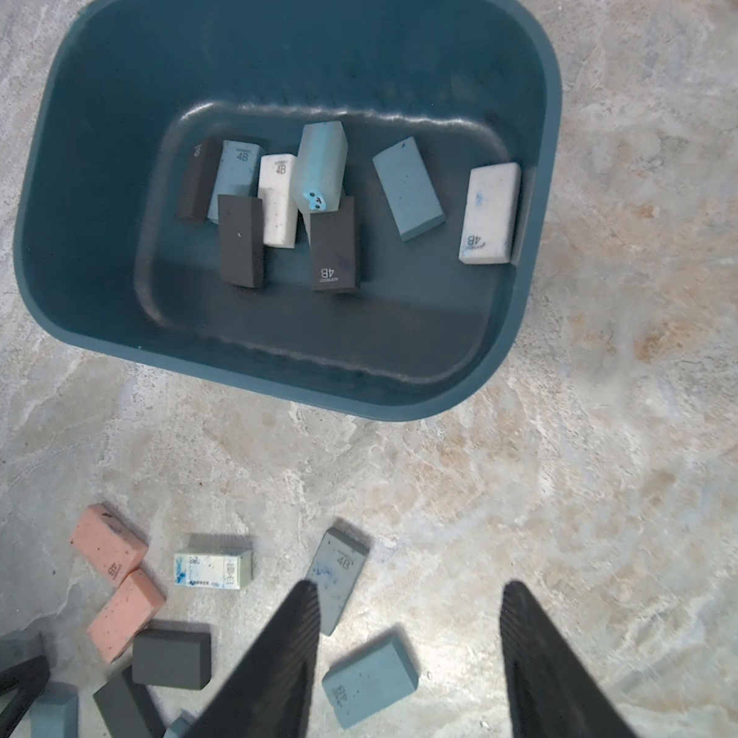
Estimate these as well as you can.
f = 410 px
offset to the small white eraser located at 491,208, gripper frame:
right 0.036 meters; up 0.063 meters; forward 0.154 meters
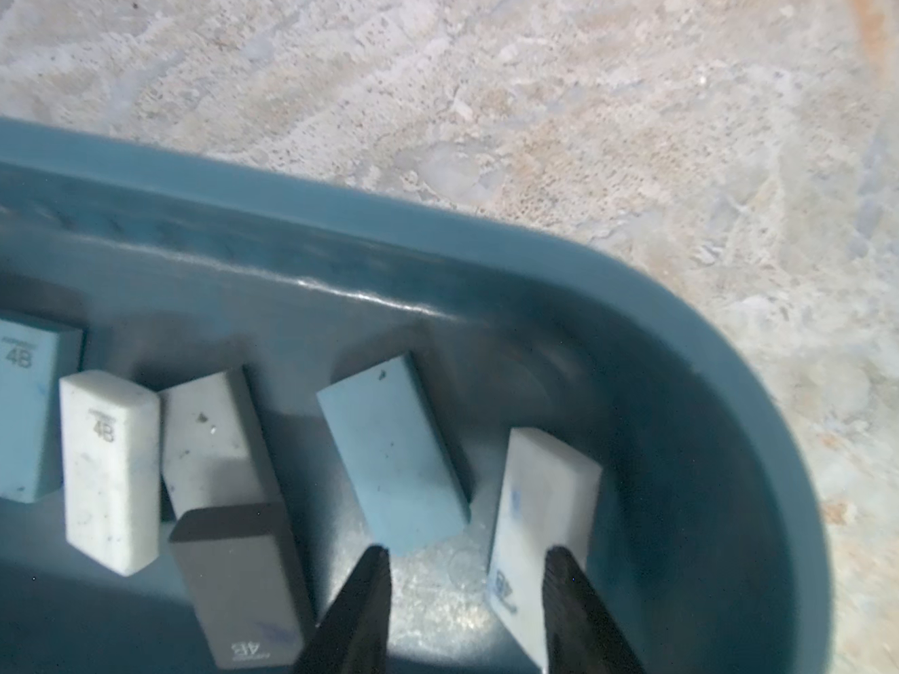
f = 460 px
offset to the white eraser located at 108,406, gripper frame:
left 0.085 meters; up 0.022 meters; forward 0.023 meters
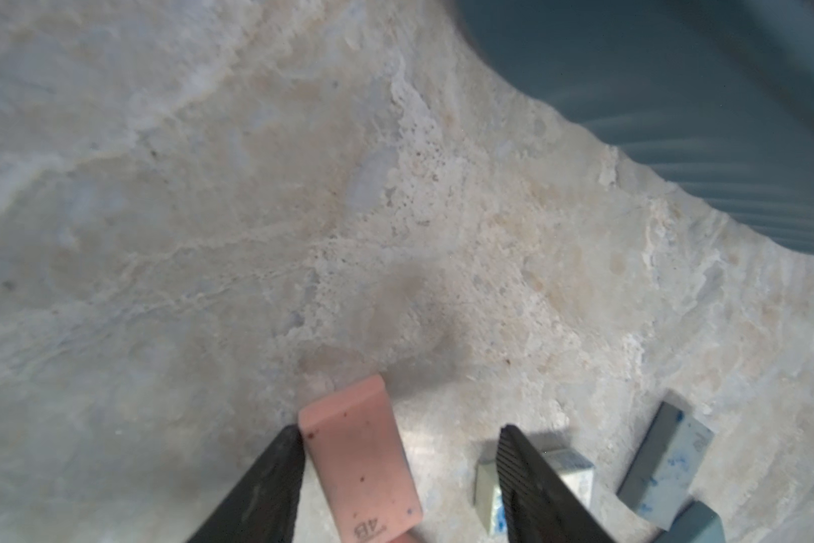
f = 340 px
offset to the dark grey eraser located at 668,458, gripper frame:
right 0.109 meters; down 0.046 meters; forward 0.024 meters
